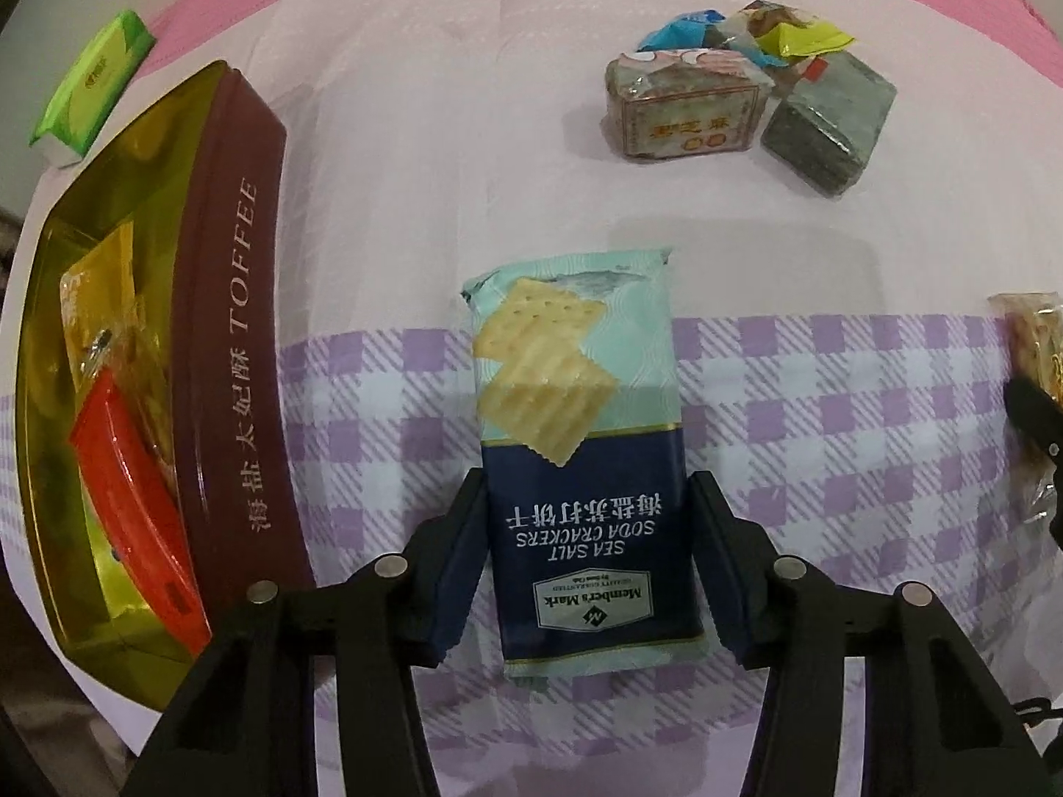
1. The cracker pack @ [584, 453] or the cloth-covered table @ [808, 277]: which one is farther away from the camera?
The cloth-covered table
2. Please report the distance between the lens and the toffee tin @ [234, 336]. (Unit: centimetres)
10.8 centimetres
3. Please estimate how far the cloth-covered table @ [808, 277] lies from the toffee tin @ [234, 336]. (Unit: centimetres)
18.3 centimetres
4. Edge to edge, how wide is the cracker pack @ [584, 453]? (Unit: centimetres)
5.0 centimetres
